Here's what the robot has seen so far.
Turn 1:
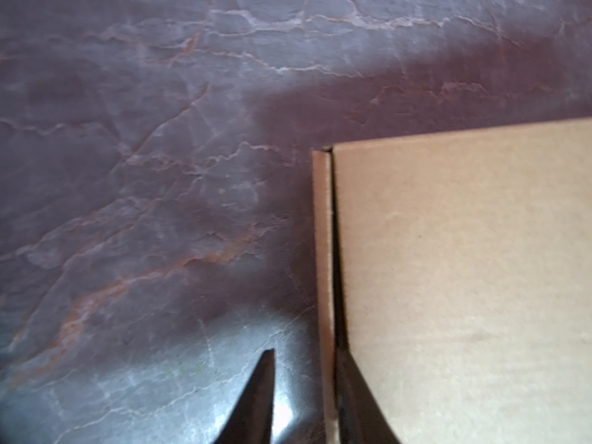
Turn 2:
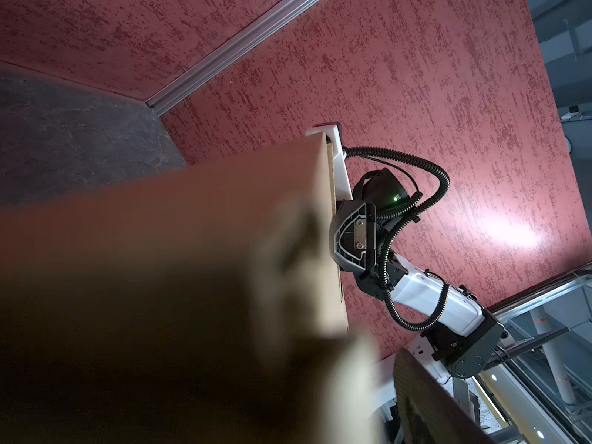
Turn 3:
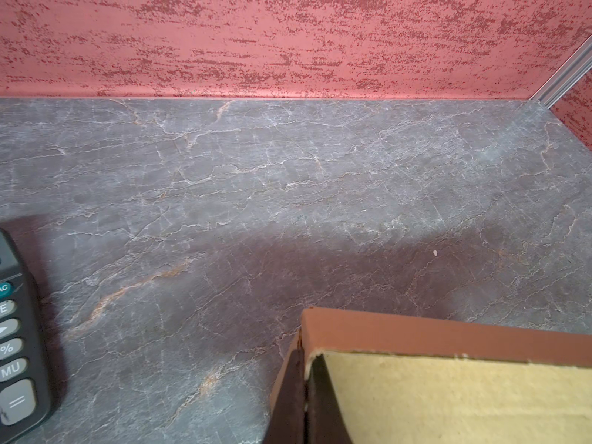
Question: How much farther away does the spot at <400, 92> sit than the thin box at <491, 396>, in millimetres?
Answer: 385

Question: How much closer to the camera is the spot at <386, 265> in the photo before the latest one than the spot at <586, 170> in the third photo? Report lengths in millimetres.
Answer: 89

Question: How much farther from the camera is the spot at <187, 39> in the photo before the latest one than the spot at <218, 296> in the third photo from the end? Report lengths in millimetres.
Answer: 415

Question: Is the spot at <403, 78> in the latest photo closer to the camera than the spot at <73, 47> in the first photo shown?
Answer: No.

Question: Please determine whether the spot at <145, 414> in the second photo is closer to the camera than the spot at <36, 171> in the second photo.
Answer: Yes.

